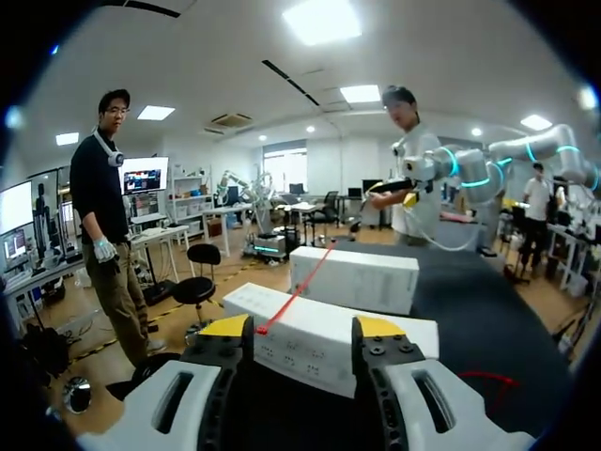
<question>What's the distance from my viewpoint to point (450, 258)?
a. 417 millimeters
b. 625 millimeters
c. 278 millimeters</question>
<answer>b</answer>
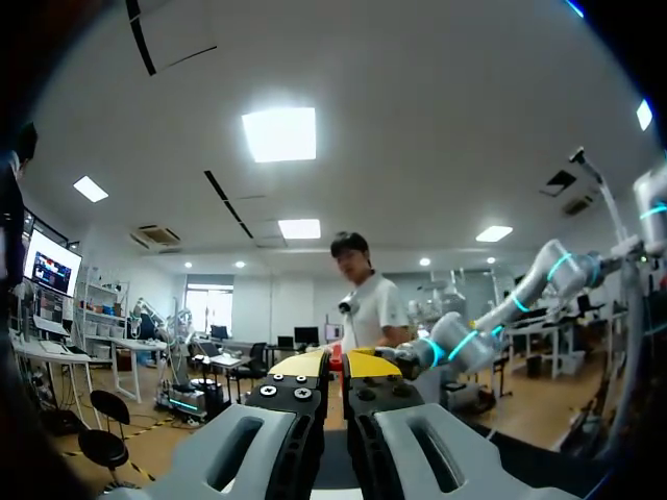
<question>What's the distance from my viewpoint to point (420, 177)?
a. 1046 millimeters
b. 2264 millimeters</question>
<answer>b</answer>
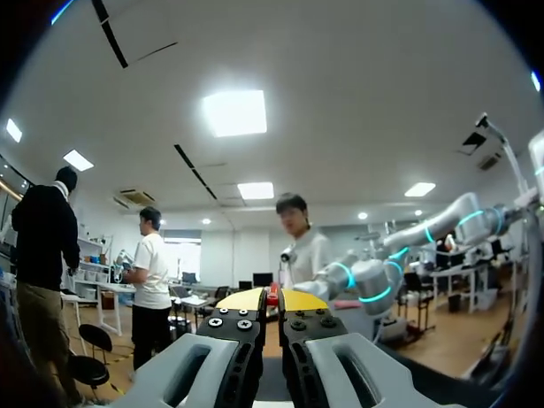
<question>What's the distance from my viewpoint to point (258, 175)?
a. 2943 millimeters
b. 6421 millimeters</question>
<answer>a</answer>
